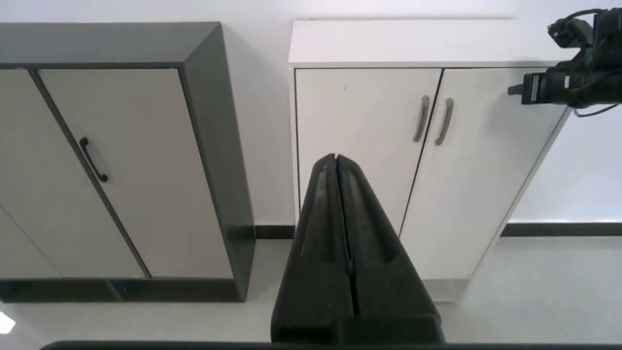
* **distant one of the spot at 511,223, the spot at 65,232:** spot at 511,223
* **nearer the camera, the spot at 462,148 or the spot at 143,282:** spot at 462,148
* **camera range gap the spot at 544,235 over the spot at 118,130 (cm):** 65.8
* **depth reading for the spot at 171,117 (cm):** 64.1
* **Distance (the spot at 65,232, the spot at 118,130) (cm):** 42.0
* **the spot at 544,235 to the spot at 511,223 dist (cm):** 14.8
